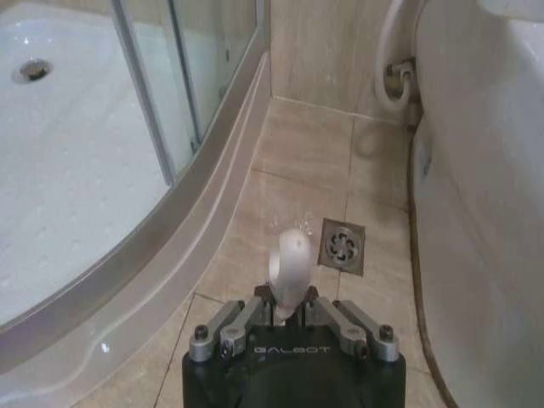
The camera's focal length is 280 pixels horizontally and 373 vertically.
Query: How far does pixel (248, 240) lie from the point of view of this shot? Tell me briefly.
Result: 48.2 centimetres from the camera.
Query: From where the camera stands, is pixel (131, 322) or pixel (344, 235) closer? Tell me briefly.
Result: Pixel (131, 322) is the nearer one.
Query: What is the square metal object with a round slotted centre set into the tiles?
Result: A floor drain
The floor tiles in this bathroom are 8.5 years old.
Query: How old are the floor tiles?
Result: The floor tiles are 8.5 years old.
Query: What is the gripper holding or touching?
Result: The gripper is holding a smooth white object with a rounded, curved top.
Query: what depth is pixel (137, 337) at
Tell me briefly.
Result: 38.1 centimetres or so.
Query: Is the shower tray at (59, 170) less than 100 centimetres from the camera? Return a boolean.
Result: true
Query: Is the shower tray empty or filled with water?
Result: Empty
